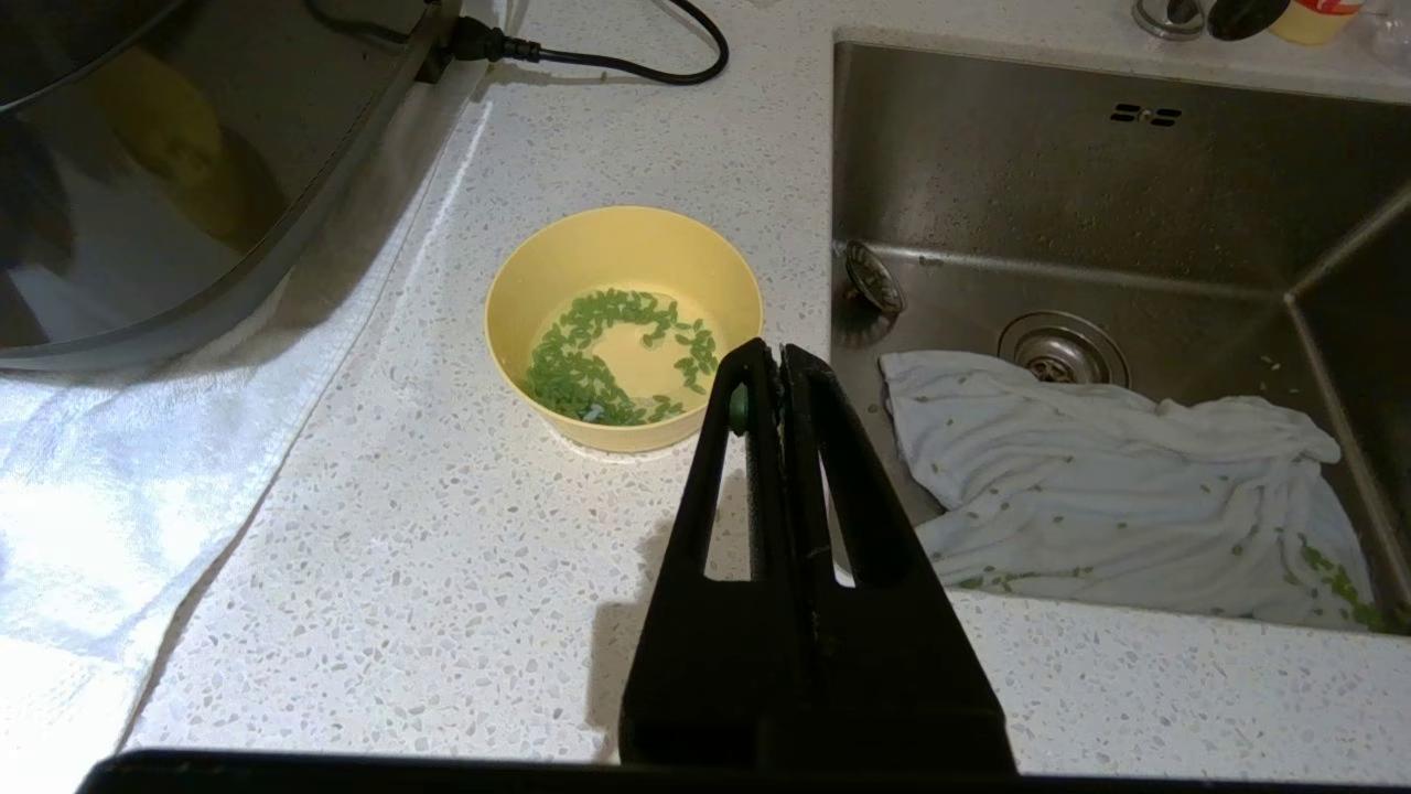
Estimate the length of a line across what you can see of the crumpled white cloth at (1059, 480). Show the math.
Actual size ≈ 33.0 cm
Endpoints: (903, 464), (1345, 511)
Apparent size = sqrt((1345 - 903)^2 + (511 - 464)^2) = 444 px
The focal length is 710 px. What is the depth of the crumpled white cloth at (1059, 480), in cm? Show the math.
Depth = focal length * actual size / apparent size = 710 * 33.0 / 444 = 52.8 cm
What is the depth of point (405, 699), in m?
0.254
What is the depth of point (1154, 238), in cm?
57.9
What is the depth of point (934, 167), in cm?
54.2
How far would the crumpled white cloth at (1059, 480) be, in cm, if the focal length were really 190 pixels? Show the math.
Depth = focal length * actual size / apparent size = 190 * 33.0 / 444 = 14.1 cm
